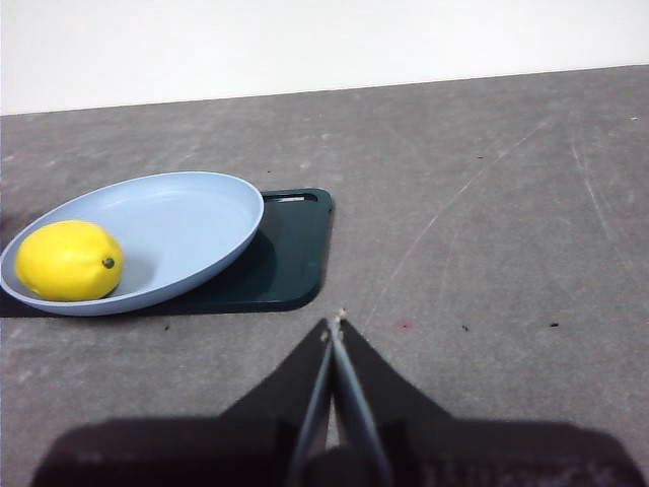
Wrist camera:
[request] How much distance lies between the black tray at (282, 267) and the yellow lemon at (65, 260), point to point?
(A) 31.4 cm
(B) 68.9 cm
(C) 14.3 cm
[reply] C
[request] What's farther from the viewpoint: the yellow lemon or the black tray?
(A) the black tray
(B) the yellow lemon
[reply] A
